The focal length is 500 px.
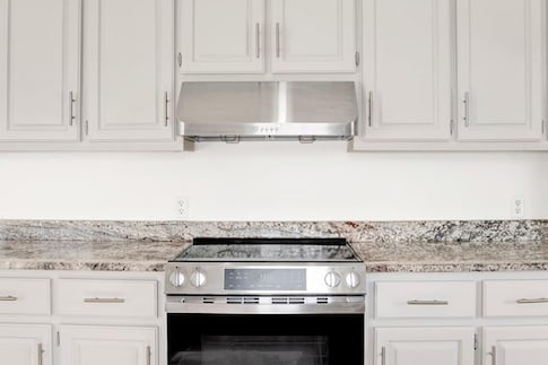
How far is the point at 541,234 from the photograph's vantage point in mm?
2609

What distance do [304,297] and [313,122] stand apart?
75 cm

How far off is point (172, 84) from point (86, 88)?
1.37 feet

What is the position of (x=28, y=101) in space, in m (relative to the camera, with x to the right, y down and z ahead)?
(-1.18, -0.39, 2.38)

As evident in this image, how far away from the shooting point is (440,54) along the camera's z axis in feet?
7.57

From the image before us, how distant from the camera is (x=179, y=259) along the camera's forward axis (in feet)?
6.92

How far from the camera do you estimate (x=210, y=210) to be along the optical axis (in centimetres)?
267

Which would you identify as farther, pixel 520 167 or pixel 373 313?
pixel 520 167

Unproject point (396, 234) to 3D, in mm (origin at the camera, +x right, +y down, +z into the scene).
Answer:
(643, 273, 2613)

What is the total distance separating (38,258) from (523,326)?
2076mm

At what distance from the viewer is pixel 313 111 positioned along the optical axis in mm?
2221

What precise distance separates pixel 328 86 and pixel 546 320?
1364 mm

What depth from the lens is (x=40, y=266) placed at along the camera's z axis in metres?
2.11

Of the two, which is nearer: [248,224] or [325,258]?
[325,258]

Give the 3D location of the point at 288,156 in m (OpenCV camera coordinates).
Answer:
(0.08, -0.14, 2.65)

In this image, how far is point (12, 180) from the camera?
2.71 meters

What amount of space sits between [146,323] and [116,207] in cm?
82

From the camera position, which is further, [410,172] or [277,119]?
[410,172]

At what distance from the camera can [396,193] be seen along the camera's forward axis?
264cm

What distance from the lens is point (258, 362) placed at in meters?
2.08

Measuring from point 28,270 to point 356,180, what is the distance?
1611 mm
